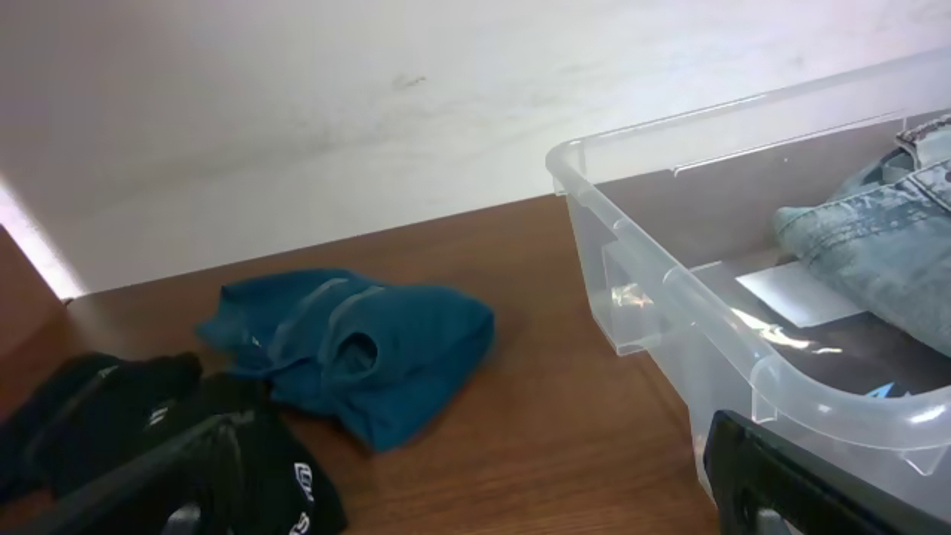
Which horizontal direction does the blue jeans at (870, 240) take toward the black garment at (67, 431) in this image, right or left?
left
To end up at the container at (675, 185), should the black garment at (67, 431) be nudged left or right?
right
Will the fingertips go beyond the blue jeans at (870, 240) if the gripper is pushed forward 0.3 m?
yes
